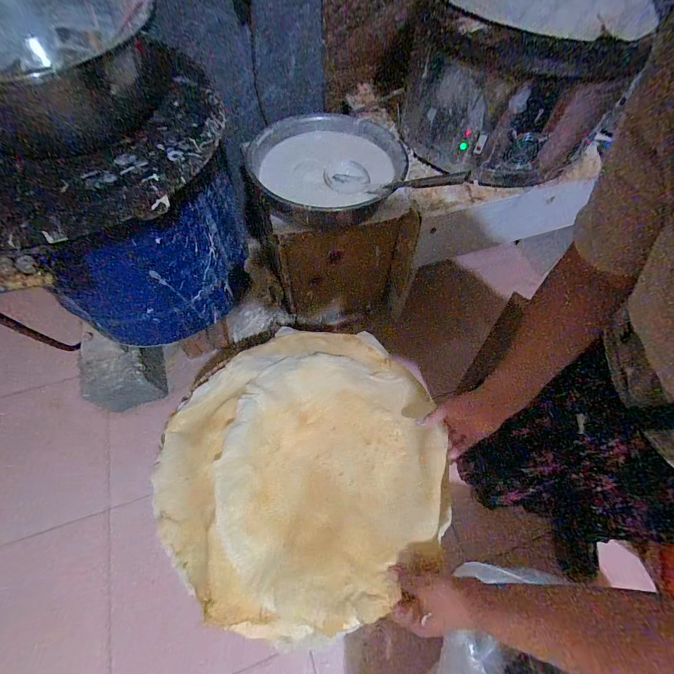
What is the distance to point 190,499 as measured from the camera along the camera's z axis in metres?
0.549

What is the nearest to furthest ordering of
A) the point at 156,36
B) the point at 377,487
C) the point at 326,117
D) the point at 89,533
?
1. the point at 377,487
2. the point at 156,36
3. the point at 326,117
4. the point at 89,533

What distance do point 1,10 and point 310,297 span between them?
833 millimetres

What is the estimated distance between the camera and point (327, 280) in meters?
1.024

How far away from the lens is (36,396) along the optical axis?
1033 millimetres

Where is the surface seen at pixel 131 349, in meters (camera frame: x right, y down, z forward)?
(-0.647, 0.040, 1.001)

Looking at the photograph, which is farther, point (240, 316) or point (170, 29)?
point (240, 316)

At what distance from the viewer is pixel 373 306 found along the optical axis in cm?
120.1

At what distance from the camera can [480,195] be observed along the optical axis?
2.778 feet

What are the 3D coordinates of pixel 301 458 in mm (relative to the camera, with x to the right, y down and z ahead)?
(-67, 226, 592)

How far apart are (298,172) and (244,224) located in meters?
0.221

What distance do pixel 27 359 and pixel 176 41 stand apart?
1021 mm

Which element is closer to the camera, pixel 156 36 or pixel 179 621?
pixel 156 36

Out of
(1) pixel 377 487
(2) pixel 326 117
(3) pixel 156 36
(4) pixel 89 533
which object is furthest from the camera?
(4) pixel 89 533

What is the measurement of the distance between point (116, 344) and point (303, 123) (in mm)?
840

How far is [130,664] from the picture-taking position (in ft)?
2.748

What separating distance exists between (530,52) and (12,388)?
1.597 m

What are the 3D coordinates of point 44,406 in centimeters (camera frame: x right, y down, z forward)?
(-95.8, 22.7, 104.2)

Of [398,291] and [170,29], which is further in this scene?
[398,291]

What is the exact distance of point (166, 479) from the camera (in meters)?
0.569

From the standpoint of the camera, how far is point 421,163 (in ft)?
2.898

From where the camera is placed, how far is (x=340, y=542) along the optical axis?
1.590 feet

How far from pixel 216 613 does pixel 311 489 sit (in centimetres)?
21.6
